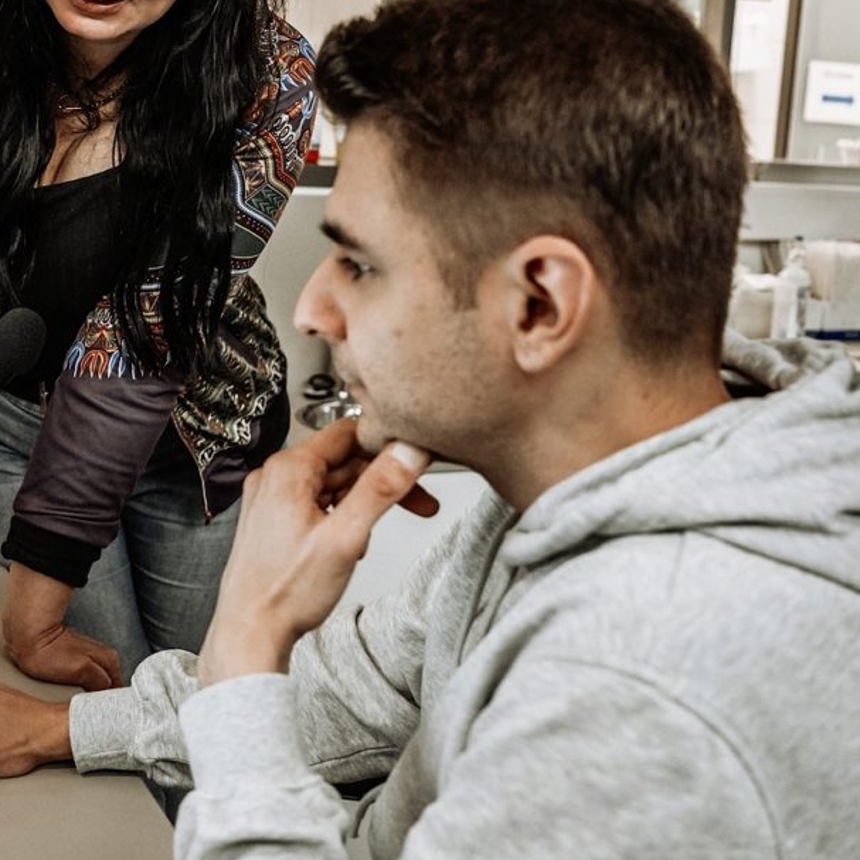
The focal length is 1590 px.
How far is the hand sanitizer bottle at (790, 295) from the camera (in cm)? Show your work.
Edges: (797, 240), (785, 338)
Real size ≈ 24.1 cm
Size in pixels = √((797 − 785)² + (338 − 240)²) = 99 px
Distance from the camera = focal length × real size / size in pixels = 1590 × 24.1 / 99 = 387.1 cm
